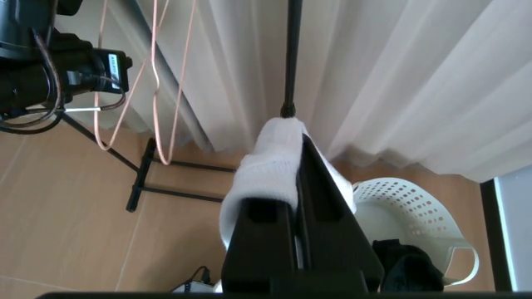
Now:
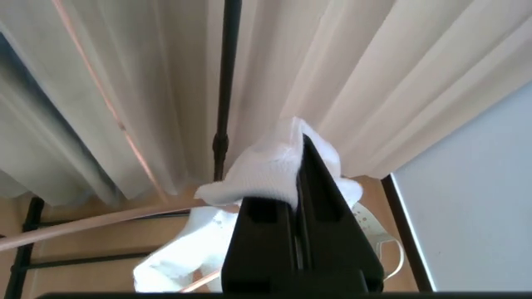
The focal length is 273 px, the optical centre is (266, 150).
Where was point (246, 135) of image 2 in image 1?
[326, 109]
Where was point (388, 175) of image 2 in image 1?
[491, 180]
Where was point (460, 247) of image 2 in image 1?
out of view
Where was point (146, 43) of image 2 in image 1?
[240, 13]
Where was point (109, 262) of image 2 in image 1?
[195, 199]
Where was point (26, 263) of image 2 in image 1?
[141, 185]
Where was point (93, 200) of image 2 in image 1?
[192, 145]
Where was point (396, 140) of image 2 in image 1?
[507, 139]
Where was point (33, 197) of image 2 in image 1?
[151, 137]
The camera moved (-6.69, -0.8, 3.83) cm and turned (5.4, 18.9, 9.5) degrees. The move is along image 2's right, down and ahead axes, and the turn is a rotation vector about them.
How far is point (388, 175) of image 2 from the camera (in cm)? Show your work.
Same point in image 1: (491, 180)
Lens distortion: small
With the camera's turn undone = (491, 180) rotated by (-5.4, -18.9, -9.5) degrees = (373, 174)
Shift in x = 373 - 388 = -15 px
Pixels from centre = 373 - 266 = 107 px
Depth = (focal length * move right - pixels from centre * move ahead) / shift = (273 * (-6.69) - 107 * 3.83) / (-15) = (-1826.37 - 409.81) / (-15) = -2236.18 / (-15) = 149.1 cm
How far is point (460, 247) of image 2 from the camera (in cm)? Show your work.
Same point in image 1: out of view, so can't triangulate
Depth by eye ~ 112.1 cm
